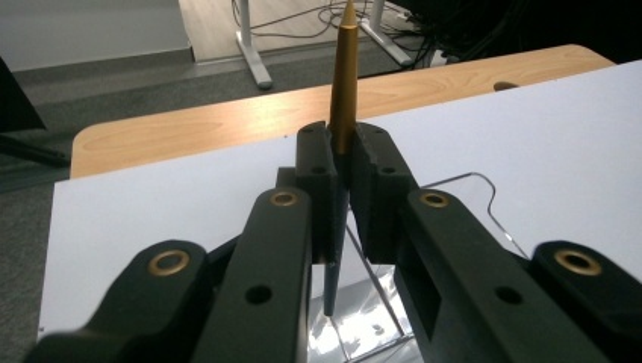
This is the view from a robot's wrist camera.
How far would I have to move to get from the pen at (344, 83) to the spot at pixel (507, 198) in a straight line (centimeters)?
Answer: I get 26.7 centimeters.
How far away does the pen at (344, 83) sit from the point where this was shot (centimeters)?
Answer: About 10.3 centimeters.
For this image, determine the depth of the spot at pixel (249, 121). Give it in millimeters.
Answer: Depth: 378 millimeters.
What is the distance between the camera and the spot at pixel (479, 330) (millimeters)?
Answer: 48 millimeters from the camera.
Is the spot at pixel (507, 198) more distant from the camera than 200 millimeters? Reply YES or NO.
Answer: YES
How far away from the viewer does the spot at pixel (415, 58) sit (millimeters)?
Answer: Somewhere near 1812 millimeters.
